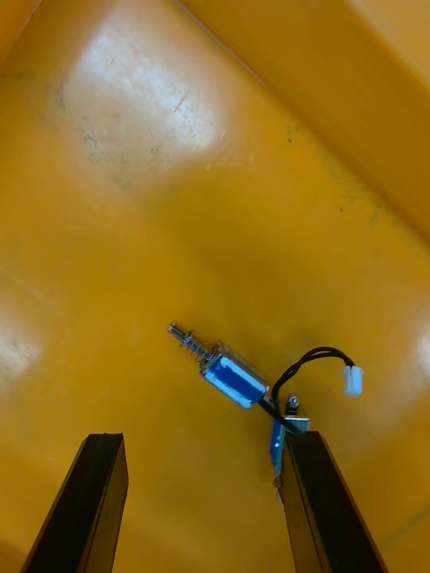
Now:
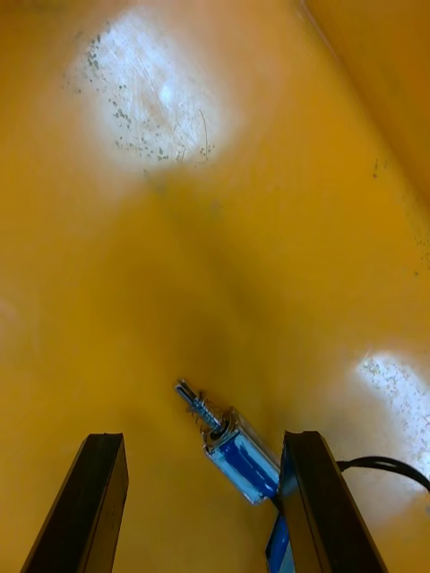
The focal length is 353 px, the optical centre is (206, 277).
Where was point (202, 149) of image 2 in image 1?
[152, 150]
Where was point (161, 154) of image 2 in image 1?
[123, 160]
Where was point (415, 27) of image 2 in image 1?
[272, 31]
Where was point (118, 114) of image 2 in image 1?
[86, 137]
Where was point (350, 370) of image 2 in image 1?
[306, 296]
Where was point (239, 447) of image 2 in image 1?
[225, 366]
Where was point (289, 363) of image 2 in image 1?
[255, 299]
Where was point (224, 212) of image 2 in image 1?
[178, 193]
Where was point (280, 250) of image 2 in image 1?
[228, 212]
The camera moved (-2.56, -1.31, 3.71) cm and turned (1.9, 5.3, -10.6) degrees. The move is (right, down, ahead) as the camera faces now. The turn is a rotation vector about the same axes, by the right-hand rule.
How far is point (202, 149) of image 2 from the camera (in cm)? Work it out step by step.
Same point in image 1: (152, 150)
Lens distortion: small
With the camera's turn undone = (152, 150) rotated by (-1.9, -5.3, 10.6) degrees = (143, 150)
Disparity in x = 143 - 202 = -59 px
Pixels from centre = 143 - 206 = -63 px
Depth = (focal length × move right - pixels from centre × move ahead) / disparity = (353 × (-2.56) - (-63) × 3.71) / (-59) = (-903.68 - (-233.73)) / (-59) = -669.95 / (-59) = 11.4 cm
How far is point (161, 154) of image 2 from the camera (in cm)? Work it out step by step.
Same point in image 1: (123, 160)
Lens distortion: small
With the camera's turn undone = (123, 160) rotated by (-1.9, -5.3, 10.6) degrees = (111, 154)
Disparity in x = 111 - 161 = -50 px
Pixels from centre = 111 - 206 = -95 px
Depth = (focal length × move right - pixels from centre × move ahead) / disparity = (353 × (-2.56) - (-95) × 3.71) / (-50) = (-903.68 - (-352.45)) / (-50) = -551.23 / (-50) = 11.0 cm
